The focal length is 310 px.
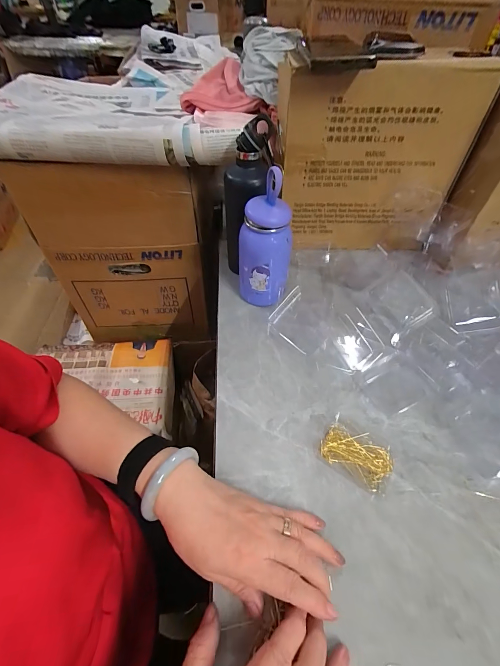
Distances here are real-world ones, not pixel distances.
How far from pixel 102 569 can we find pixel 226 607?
0.109 m

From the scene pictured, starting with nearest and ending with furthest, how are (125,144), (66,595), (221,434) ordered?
(66,595)
(221,434)
(125,144)

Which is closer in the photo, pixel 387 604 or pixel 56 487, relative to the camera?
pixel 56 487

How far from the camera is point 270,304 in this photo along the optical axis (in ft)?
1.587

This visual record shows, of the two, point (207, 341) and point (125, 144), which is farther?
point (207, 341)

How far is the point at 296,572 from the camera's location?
0.241 m

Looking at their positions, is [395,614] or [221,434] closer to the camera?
[395,614]

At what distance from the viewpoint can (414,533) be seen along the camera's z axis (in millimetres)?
293

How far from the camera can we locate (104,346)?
2.551ft

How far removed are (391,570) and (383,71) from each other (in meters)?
0.569

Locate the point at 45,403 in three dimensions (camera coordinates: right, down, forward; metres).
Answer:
(-0.195, 0.067, 0.292)

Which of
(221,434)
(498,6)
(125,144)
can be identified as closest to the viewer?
(221,434)

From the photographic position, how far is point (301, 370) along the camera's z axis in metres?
0.414

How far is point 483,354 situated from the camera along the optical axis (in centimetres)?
41.1

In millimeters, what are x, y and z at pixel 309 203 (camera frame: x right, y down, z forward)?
(103, -224, 527)

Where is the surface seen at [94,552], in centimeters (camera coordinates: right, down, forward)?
(-12.5, 17.7, 24.6)

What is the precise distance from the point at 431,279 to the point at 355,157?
237mm

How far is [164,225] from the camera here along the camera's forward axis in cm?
59.4

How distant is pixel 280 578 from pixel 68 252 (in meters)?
0.655

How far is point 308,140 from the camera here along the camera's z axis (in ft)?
1.490

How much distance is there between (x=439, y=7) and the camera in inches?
20.11

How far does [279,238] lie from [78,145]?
323mm

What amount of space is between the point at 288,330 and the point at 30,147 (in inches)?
18.16
